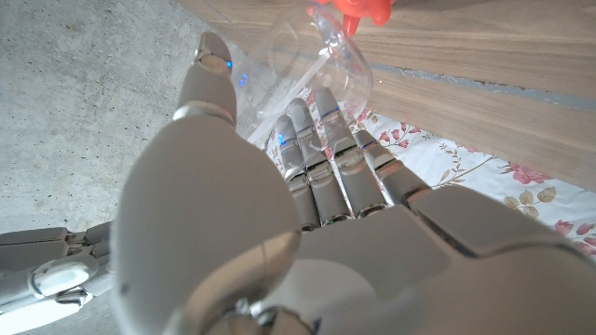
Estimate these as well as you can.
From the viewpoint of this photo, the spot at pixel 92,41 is 53.7 centimetres away.
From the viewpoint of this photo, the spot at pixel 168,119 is 71.5 centimetres away.
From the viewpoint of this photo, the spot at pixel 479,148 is 39.3 centimetres away.
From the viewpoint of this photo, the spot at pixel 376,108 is 51.2 centimetres away.
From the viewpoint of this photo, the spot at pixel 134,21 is 56.5 centimetres away.
